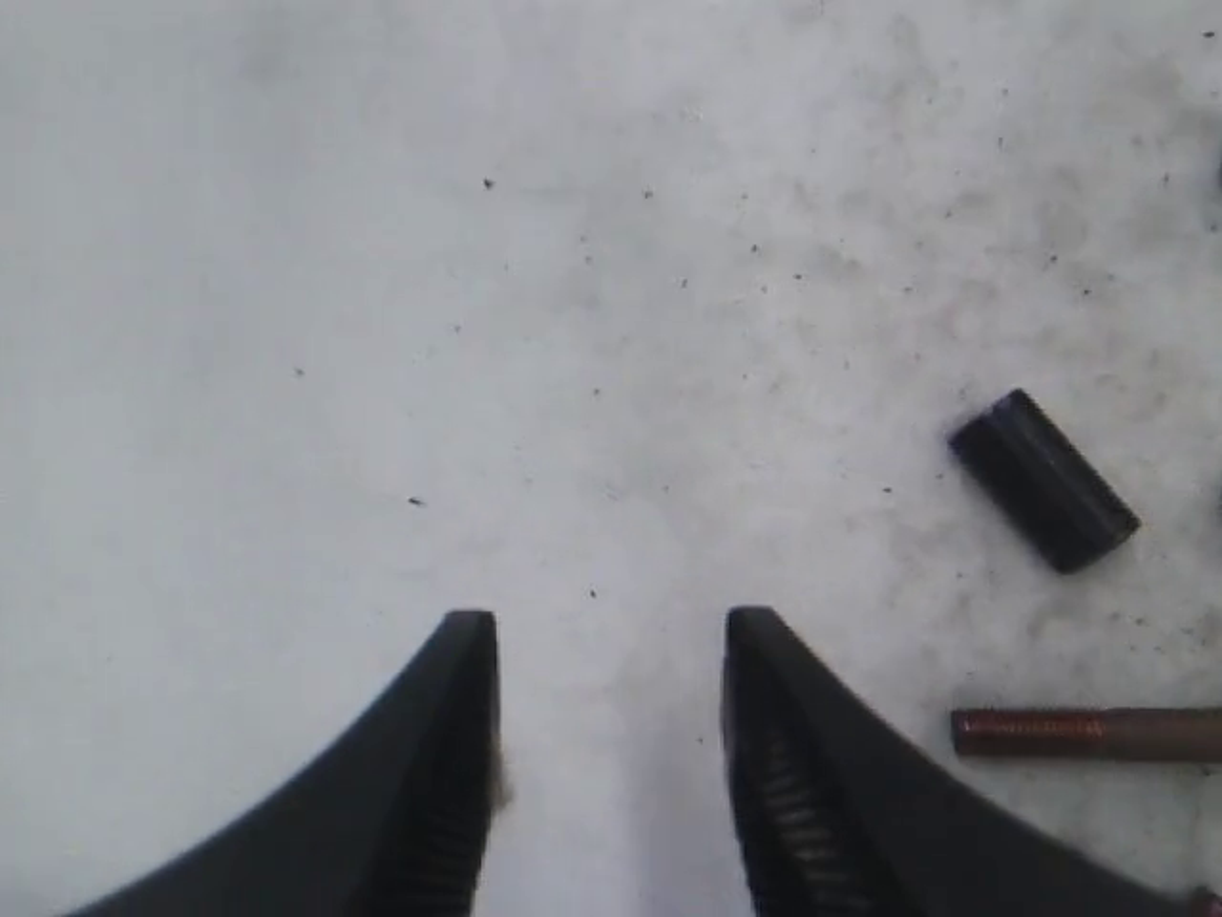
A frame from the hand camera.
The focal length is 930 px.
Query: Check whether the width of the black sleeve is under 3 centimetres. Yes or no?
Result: yes
